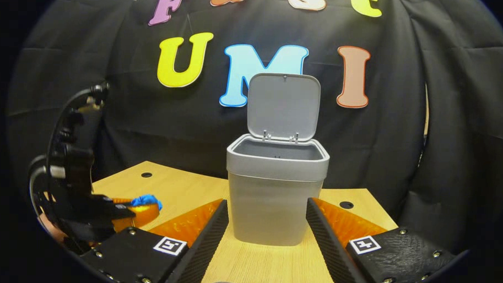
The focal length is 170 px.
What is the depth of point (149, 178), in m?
0.586
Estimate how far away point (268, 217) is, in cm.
32.9
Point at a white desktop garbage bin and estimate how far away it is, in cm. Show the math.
Location: (261, 180)
Endpoints: (227, 159), (329, 159)
Span in pixels = 329 - 227 = 102 px
Physical span: about 19.2 cm
Distance = focal length * physical span / span in pixels = 170 * 19.2 / 102 = 32.0 cm
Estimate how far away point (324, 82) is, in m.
0.656
